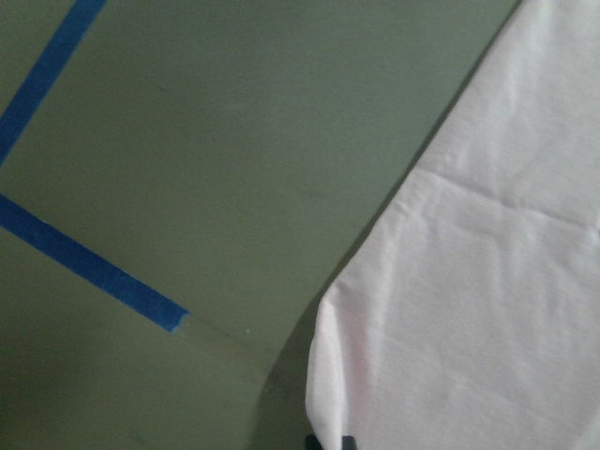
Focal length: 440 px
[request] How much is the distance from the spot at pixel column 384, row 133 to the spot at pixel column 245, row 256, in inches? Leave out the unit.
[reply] 2.7
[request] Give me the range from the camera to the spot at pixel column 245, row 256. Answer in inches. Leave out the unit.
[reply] 6.4
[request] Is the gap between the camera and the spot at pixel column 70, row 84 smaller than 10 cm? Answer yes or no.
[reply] no
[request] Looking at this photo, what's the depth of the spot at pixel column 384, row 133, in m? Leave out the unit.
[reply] 0.163
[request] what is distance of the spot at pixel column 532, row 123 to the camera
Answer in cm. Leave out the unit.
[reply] 16.3
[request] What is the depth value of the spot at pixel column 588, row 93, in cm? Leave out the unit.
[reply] 16.3
